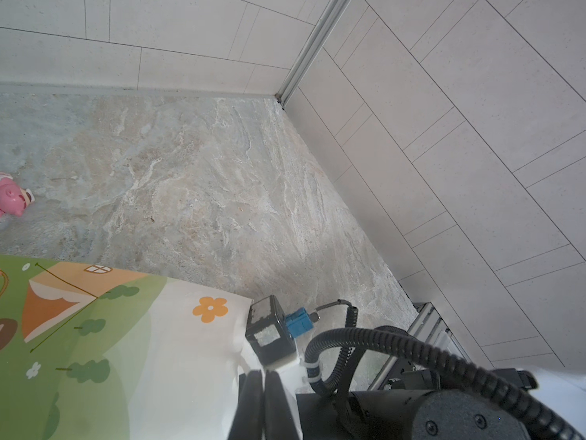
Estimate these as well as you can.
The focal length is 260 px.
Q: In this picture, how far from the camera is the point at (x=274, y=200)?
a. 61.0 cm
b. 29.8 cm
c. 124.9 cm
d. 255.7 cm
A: a. 61.0 cm
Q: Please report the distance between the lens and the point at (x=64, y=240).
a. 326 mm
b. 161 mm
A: a. 326 mm
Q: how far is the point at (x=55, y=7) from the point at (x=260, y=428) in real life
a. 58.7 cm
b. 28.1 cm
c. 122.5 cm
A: a. 58.7 cm
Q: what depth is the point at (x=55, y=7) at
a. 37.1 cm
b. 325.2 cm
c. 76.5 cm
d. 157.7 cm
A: a. 37.1 cm
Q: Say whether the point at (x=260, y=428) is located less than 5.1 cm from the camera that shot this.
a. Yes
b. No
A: b. No
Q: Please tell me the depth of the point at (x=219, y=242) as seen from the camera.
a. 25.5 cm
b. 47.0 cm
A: b. 47.0 cm
